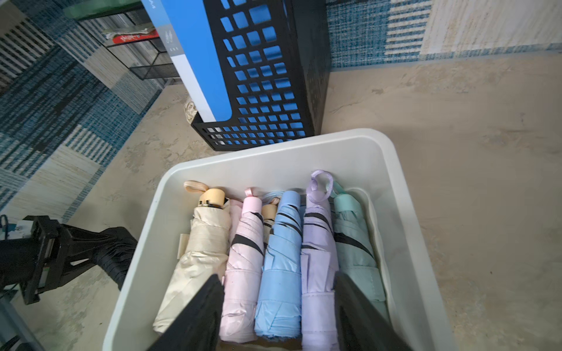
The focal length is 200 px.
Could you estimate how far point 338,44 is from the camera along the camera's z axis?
47.2 centimetres

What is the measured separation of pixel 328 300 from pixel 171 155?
0.516 meters

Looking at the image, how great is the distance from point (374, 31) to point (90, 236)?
652mm

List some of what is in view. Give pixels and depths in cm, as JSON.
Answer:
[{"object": "grey-white storage box", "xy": [273, 149], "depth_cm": 23.6}]

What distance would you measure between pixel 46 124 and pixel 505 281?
98.0 centimetres

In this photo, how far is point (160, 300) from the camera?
24.0 centimetres

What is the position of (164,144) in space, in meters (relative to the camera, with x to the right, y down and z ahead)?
(-0.330, -0.081, 0.578)

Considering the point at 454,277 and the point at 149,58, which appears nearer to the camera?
the point at 454,277

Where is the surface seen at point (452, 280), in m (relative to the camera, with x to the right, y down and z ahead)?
(0.215, 0.122, 0.242)

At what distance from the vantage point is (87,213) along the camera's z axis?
1.787ft

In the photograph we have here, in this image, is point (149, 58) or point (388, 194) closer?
point (388, 194)

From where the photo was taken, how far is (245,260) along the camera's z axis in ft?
0.776

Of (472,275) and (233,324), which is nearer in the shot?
(233,324)

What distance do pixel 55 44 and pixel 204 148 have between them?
49.3cm

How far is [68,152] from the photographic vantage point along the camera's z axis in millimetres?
585

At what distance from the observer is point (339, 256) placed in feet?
0.777

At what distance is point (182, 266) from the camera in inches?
9.35

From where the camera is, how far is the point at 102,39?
2.018 feet
